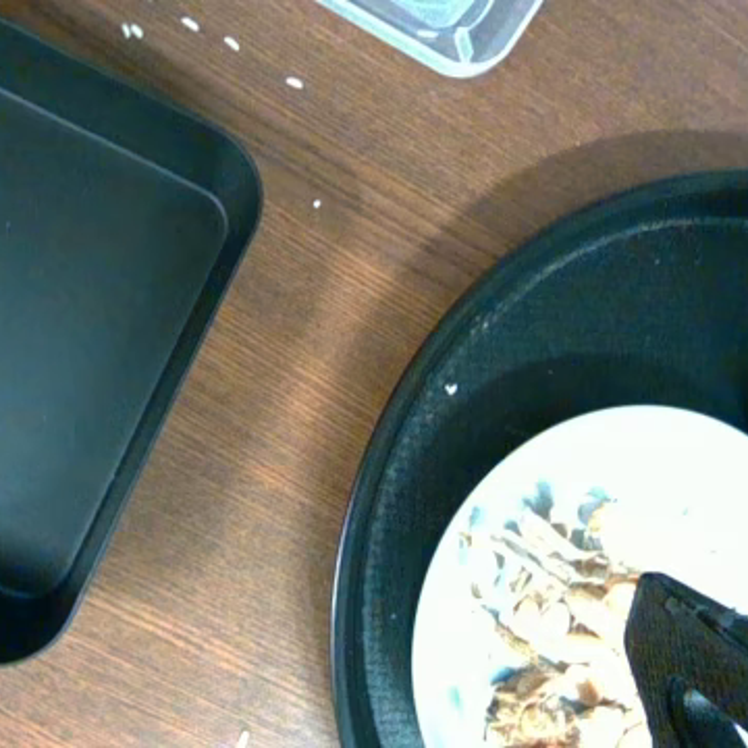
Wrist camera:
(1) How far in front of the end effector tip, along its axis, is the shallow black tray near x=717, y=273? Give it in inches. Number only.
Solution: 8.3
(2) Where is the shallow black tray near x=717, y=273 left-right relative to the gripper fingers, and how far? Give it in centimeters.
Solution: right by 17.9
